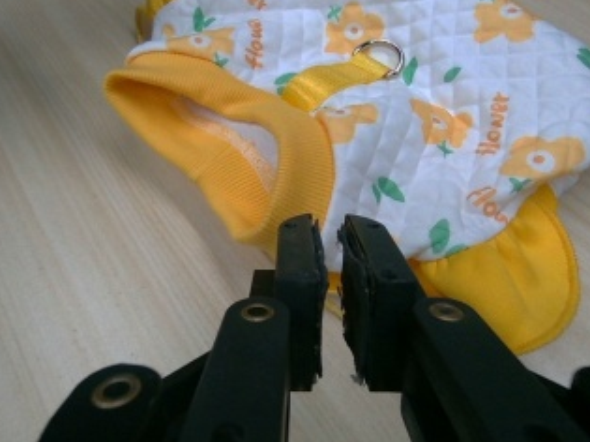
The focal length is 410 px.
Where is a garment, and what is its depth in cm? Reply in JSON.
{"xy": [444, 150], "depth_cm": 16.2}
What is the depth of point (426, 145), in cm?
16.2
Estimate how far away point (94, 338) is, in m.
0.160
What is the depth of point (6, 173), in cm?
19.9
